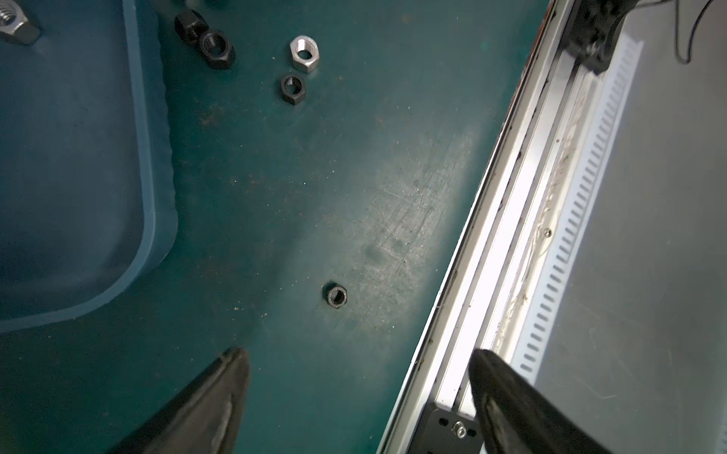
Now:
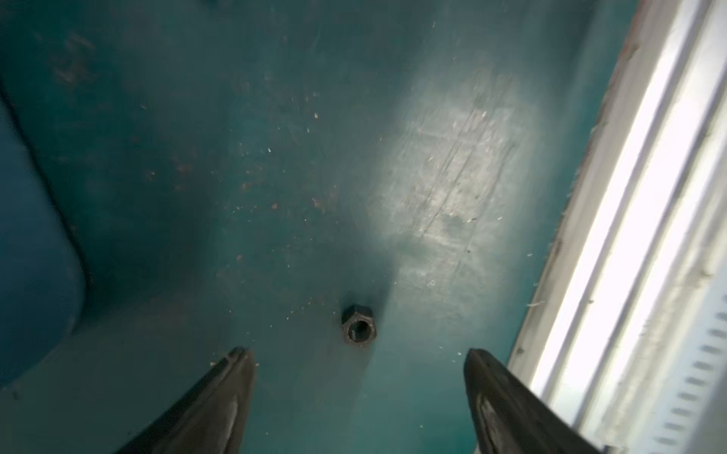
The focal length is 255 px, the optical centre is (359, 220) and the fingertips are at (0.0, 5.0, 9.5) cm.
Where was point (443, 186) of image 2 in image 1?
[394, 222]
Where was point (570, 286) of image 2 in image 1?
[457, 296]
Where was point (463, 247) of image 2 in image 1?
[401, 259]
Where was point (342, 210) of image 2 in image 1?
[337, 224]
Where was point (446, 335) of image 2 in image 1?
[386, 313]
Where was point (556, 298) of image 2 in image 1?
[449, 303]
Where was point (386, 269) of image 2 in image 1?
[357, 264]
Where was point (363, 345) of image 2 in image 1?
[338, 307]
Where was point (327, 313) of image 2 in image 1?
[318, 286]
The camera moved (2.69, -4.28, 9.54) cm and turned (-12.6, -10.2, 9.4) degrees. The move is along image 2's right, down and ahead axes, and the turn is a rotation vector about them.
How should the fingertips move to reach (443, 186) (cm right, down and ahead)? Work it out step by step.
In image 1: (394, 222)
Lens distortion: small
Corrected for the turn = (394, 222) rotated by (12.6, 10.2, -9.4) degrees = (439, 154)
Shift in y = 154 − 186 = -32 px
Pixels from centre = 154 − 220 = -66 px
Depth = (focal length × move down − pixels from centre × move ahead) ÷ shift = (255 × (-4.28) − (-66) × 9.54) ÷ (-32) = (-1091.4 − (-629.64)) ÷ (-32) = -461.76 ÷ (-32) = 14.4 cm
Right of the camera = (x − centre x) × depth ÷ focal length = (443 − 359) × 14.4 ÷ 255 = 4.7 cm
Down from the camera = (y − centre y) × depth ÷ focal length = (186 − 220) × 14.4 ÷ 255 = -1.9 cm
Offset = (right, down, depth) − fingertips = (4.7, -1.9, 14.4) − (0.0, 5.0, 9.5) = (4.7, -6.9, 4.9) cm
Between the fingers? no
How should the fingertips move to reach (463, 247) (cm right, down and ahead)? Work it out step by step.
In image 1: (401, 259)
Lens distortion: small
Corrected for the turn = (401, 259) rotated by (12.6, 10.2, -9.4) degrees = (451, 192)
Shift in y = 192 − 247 = -55 px
Pixels from centre = 192 − 220 = -28 px
Depth = (focal length × move down − pixels from centre × move ahead) ÷ shift = (255 × (-4.28) − (-28) × 9.54) ÷ (-55) = (-1091.4 − (-267.12)) ÷ (-55) = -824.28 ÷ (-55) = 15.0 cm
Right of the camera = (x − centre x) × depth ÷ focal length = (463 − 359) × 15.0 ÷ 255 = 6.1 cm
Down from the camera = (y − centre y) × depth ÷ focal length = (247 − 220) × 15.0 ÷ 255 = 1.6 cm
Offset = (right, down, depth) − fingertips = (6.1, 1.6, 15.0) − (0.0, 5.0, 9.5) = (6.1, -3.4, 5.5) cm
Between the fingers? no
